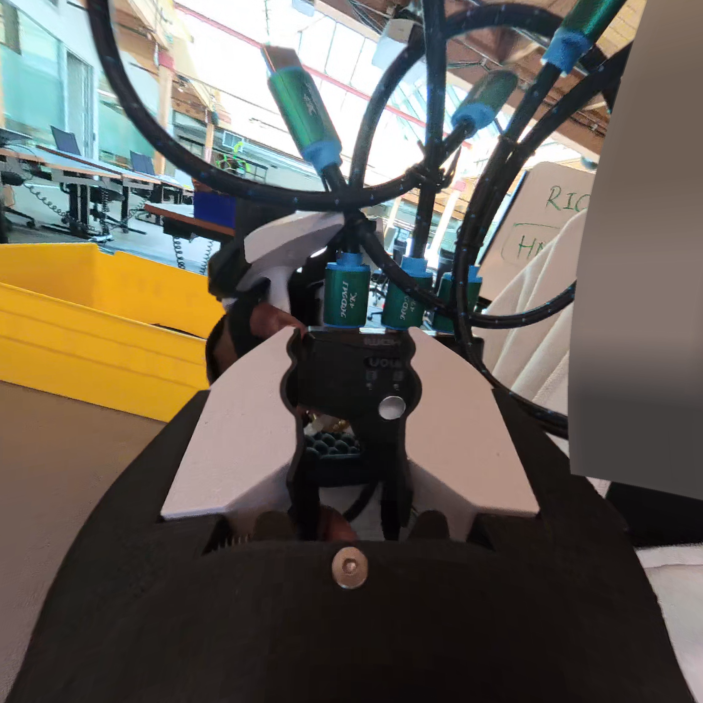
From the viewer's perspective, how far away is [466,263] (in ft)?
0.393

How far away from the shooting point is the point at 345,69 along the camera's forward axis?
15.865 feet

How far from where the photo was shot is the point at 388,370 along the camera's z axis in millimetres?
142

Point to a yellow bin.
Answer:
[83, 304]

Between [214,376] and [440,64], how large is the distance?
0.611ft

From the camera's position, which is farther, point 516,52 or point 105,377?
point 516,52

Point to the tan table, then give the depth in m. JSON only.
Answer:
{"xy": [43, 484], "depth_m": 0.213}

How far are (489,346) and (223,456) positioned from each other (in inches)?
12.68

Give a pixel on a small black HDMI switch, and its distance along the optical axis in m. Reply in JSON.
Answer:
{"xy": [343, 376], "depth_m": 0.140}

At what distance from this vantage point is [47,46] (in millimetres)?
4487

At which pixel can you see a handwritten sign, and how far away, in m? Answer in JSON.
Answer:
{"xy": [544, 208], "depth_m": 0.624}

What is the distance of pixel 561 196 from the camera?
2.035 ft

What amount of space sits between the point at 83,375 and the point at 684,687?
382 mm

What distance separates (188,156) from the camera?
9.4 cm

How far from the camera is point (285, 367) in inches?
3.96

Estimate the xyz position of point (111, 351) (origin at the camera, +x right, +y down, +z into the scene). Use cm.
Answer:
(-21.1, 0.1, 27.6)

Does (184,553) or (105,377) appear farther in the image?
(105,377)

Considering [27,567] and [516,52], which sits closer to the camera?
[27,567]

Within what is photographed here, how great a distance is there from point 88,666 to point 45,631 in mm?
13

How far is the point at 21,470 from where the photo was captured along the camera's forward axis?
218mm

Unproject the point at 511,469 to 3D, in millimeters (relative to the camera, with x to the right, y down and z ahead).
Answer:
(36, 26, 68)
